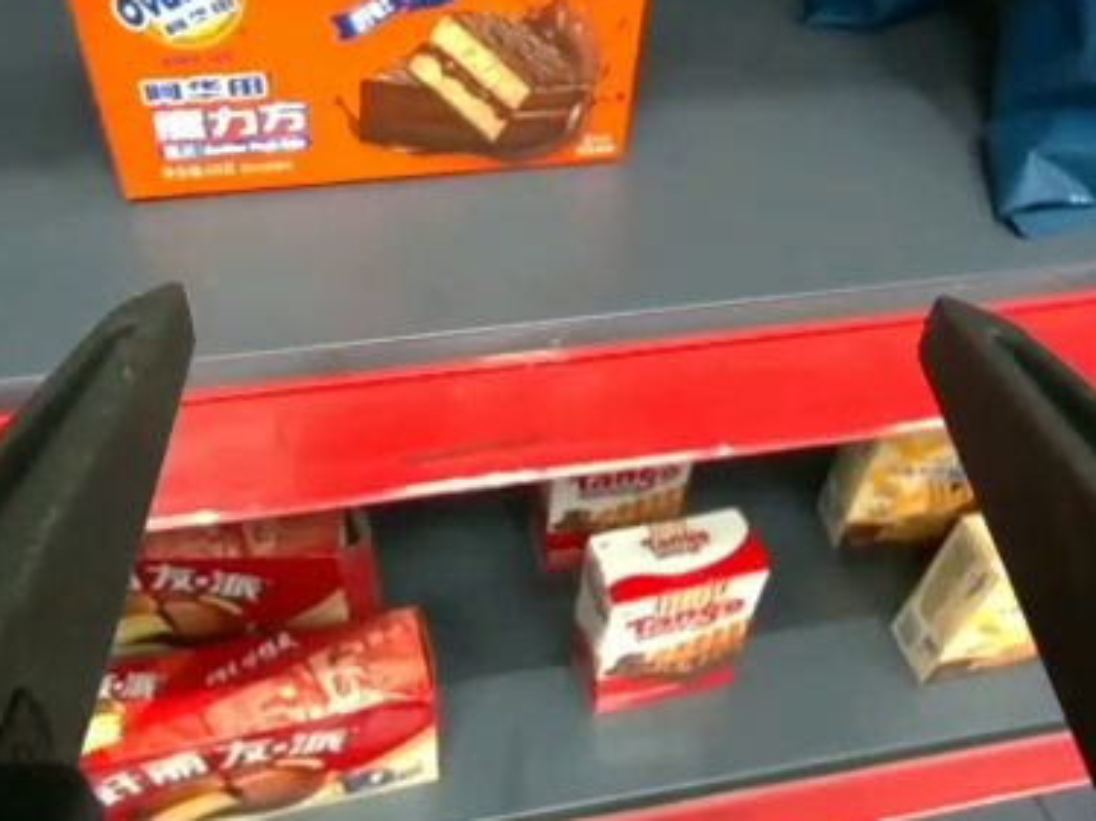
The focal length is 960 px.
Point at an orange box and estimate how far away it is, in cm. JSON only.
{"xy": [360, 1], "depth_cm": 30.2}
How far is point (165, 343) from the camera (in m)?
0.117
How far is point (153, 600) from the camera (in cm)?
58.5
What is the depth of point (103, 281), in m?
0.302
